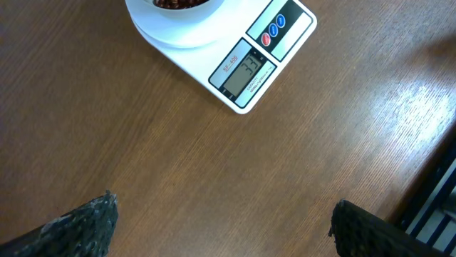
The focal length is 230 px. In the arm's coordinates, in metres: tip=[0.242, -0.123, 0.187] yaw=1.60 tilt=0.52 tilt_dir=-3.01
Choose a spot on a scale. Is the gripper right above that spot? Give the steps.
Scale: at (233, 42)
Going straight down, the gripper lands at: (236, 165)
Gap right in the picture ~ -0.005 m
Gap up in the picture ~ 0.148 m
Picture right, in the arm's axes = (cos(yaw), sin(yaw)) = (cos(1.60), sin(1.60)) = (-0.029, 1.000)
Picture up, in the arm's axes = (-sin(yaw), cos(yaw)) = (-1.000, -0.029)
Move = gap right * picture right + gap up * picture up = -0.005 * (-0.029, 1.000) + 0.148 * (-1.000, -0.029) = (-0.148, -0.009) m
Target = tip + move = (0.242, -0.123) + (-0.148, -0.009) = (0.094, -0.132) m
Distance to move = sqrt((-0.148)**2 + (-0.009)**2) = 0.148 m
Lined up (within 0.02 m)? 0.148 >= 0.02, so no
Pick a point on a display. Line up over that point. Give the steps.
Display: at (241, 77)
Going straight down, the gripper lands at: (236, 165)
Gap right in the picture ~ 0.005 m
Gap up in the picture ~ 0.107 m
Picture right, in the arm's axes = (cos(yaw), sin(yaw)) = (cos(1.60), sin(1.60)) = (-0.029, 1.000)
Picture up, in the arm's axes = (-sin(yaw), cos(yaw)) = (-1.000, -0.029)
Move = gap right * picture right + gap up * picture up = 0.005 * (-0.029, 1.000) + 0.107 * (-1.000, -0.029) = (-0.107, 0.002) m
Target = tip + move = (0.242, -0.123) + (-0.107, 0.002) = (0.135, -0.121) m
Distance to move = sqrt((-0.107)**2 + 0.002**2) = 0.107 m
Lined up to begin with (within 0.02 m)? 0.107 >= 0.02, so no
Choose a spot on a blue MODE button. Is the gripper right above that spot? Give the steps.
Blue MODE button: at (281, 18)
Going straight down, the gripper lands at: (236, 165)
Gap right in the picture ~ 0.053 m
Gap up in the picture ~ 0.180 m
Picture right, in the arm's axes = (cos(yaw), sin(yaw)) = (cos(1.60), sin(1.60)) = (-0.029, 1.000)
Picture up, in the arm's axes = (-sin(yaw), cos(yaw)) = (-1.000, -0.029)
Move = gap right * picture right + gap up * picture up = 0.053 * (-0.029, 1.000) + 0.180 * (-1.000, -0.029) = (-0.182, 0.048) m
Target = tip + move = (0.242, -0.123) + (-0.182, 0.048) = (0.060, -0.075) m
Distance to move = sqrt((-0.182)**2 + 0.048**2) = 0.188 m
Lined up (within 0.02 m)? 0.188 >= 0.02, so no
